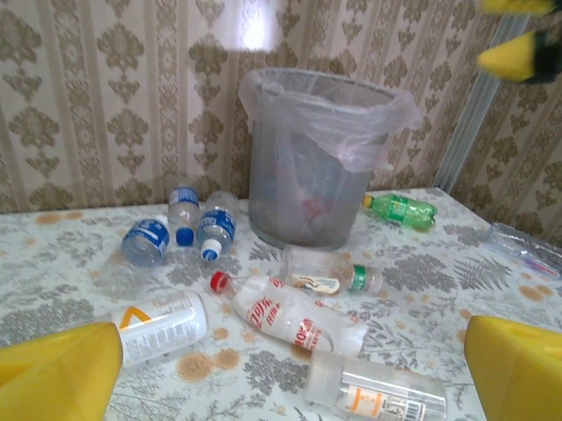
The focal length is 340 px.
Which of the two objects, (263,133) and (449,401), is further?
(263,133)

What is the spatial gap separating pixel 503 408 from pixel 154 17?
0.636 metres

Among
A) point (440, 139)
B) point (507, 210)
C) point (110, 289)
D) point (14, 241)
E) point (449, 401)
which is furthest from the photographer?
point (440, 139)

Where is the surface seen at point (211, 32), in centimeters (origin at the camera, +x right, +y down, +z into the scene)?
(-12.5, -30.8, 58.3)

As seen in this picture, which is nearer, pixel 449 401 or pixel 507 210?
pixel 449 401

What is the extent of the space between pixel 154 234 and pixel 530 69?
0.548 metres

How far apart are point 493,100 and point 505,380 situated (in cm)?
99.1

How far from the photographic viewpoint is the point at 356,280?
0.540 m

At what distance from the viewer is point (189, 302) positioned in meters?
0.415

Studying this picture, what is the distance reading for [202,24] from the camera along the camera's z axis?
571 millimetres

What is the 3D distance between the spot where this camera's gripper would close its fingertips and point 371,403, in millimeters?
336

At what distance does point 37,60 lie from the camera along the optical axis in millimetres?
512

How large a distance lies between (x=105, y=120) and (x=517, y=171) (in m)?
0.923

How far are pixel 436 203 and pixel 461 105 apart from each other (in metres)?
0.272

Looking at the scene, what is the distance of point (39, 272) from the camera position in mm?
505

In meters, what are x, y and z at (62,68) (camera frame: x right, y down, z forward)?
(-0.346, -0.223, 0.529)

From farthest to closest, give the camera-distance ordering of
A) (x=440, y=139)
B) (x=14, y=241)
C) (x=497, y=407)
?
1. (x=440, y=139)
2. (x=14, y=241)
3. (x=497, y=407)

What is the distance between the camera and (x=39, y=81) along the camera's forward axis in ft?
1.725

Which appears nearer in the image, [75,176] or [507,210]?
[75,176]

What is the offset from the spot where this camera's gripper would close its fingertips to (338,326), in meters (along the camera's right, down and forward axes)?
(0.068, 0.115, 0.346)

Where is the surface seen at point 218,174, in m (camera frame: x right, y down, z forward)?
(-0.141, -0.079, 0.733)

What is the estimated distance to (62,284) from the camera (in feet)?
1.613

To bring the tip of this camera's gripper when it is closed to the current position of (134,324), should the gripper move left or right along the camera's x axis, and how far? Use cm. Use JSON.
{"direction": "left", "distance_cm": 16.8}

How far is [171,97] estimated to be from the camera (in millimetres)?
615

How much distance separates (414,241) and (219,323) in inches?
17.96

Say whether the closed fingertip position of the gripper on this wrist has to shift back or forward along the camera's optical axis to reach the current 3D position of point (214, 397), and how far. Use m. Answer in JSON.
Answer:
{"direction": "forward", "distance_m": 0.294}

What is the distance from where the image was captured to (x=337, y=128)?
18.67 inches
